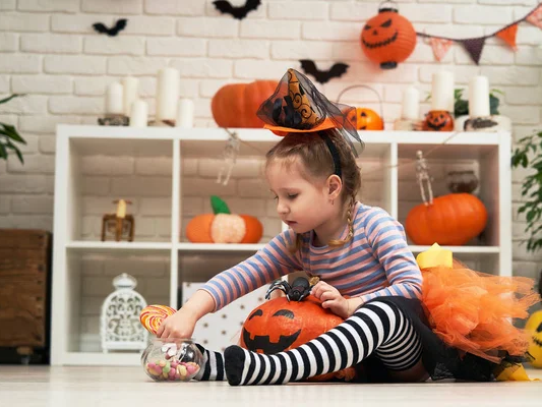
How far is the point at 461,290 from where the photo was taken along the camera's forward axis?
189 centimetres

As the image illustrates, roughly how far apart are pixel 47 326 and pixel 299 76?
1.89 meters

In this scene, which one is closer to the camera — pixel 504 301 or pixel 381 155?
pixel 504 301

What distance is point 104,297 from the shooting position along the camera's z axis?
366 centimetres

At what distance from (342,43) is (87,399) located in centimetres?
268

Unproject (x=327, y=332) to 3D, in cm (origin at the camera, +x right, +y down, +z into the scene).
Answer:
(12, 26, 170)

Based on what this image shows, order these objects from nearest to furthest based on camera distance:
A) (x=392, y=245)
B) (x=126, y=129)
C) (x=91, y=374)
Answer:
1. (x=392, y=245)
2. (x=91, y=374)
3. (x=126, y=129)

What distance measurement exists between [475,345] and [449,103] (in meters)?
1.71

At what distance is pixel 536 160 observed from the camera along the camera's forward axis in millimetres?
3696

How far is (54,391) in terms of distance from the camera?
1624 millimetres

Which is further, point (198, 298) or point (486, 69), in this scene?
point (486, 69)

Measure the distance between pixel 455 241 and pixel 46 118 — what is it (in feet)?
6.09

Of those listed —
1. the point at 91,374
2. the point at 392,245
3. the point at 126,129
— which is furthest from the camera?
the point at 126,129

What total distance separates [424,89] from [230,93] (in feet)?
3.18

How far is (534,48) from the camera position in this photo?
12.5ft

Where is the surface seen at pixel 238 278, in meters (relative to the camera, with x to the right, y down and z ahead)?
(-0.08, 0.19, 2.06)

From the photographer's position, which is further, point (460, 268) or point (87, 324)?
point (87, 324)

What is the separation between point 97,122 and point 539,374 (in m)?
2.15

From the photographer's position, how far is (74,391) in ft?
5.32

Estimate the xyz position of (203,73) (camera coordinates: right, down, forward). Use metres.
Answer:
(-0.30, -0.58, 3.75)

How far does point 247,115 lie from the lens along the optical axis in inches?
131

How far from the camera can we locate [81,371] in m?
2.67

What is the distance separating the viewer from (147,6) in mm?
3764
